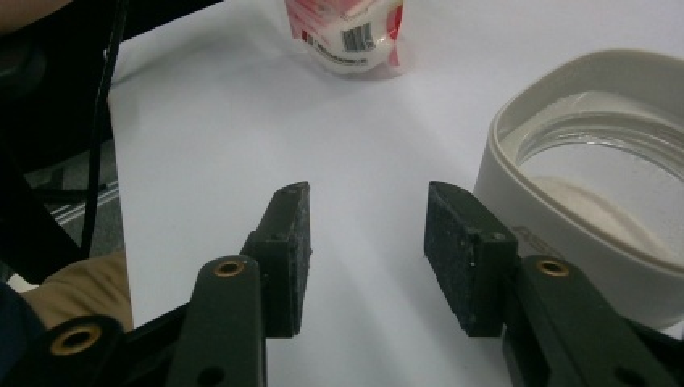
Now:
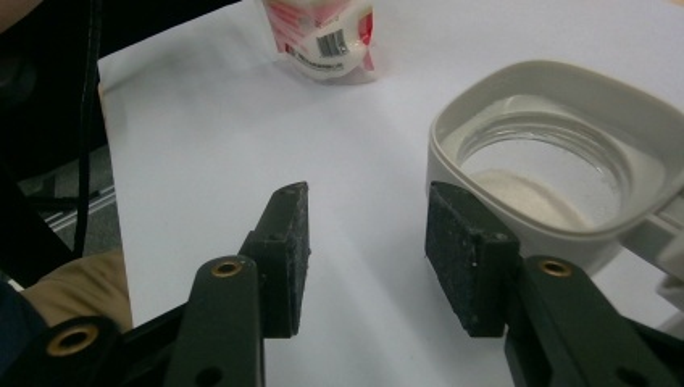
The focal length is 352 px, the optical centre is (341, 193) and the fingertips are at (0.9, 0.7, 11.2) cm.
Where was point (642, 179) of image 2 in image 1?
out of view
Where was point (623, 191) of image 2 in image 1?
out of view
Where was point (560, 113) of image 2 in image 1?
[639, 114]
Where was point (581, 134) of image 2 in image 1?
[663, 139]
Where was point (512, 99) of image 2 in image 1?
[580, 96]
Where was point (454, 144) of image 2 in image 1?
[513, 144]
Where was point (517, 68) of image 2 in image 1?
[591, 59]
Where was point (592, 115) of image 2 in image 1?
[678, 115]
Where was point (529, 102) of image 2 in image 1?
[601, 100]
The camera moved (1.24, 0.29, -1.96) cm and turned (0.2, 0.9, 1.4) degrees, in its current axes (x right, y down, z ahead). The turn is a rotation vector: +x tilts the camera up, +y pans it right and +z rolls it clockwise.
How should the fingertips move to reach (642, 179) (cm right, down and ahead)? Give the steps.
Match in image 1: out of view, so can't triangulate
Depth by eye ≈ 12.1 cm
Right of the camera ≈ 10.5 cm
Down from the camera ≈ -0.5 cm
Offset = (right, down, depth) - fingertips = (10.5, -0.5, 12.1) - (0.9, 0.7, 11.2) = (9.6, -1.2, 0.9) cm
Between the fingers? no
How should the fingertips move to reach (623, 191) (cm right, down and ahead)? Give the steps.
Match in image 1: out of view, so can't triangulate
Depth by eye ≈ 12.7 cm
Right of the camera = (x - centre x) × depth / focal length = (623 - 341) × 12.7 / 352 = 10.2 cm
Down from the camera = (y - centre y) × depth / focal length = (191 - 193) × 12.7 / 352 = -0.1 cm
Offset = (right, down, depth) - fingertips = (10.2, -0.1, 12.7) - (0.9, 0.7, 11.2) = (9.3, -0.8, 1.5) cm
Between the fingers? no
